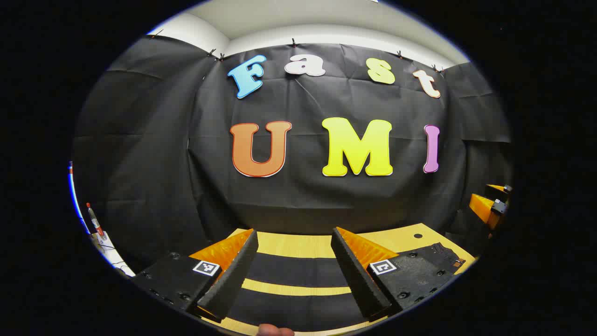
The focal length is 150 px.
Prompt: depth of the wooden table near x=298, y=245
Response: 577 mm

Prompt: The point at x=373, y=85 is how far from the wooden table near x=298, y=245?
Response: 1011 mm

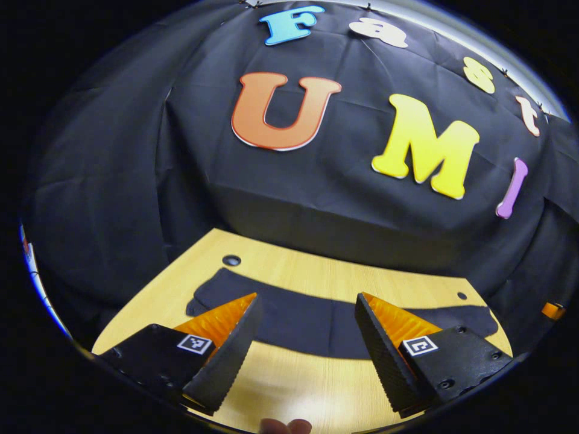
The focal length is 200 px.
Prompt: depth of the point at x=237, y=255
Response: 531 mm

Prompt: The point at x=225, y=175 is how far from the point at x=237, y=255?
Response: 274 mm

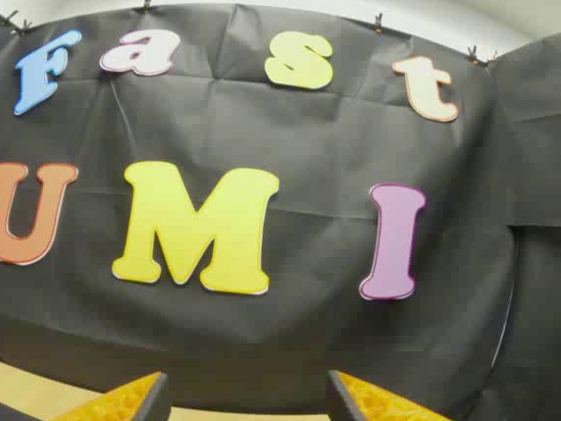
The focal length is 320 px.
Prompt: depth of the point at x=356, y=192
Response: 740 mm

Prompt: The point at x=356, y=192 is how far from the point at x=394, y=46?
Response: 689 mm

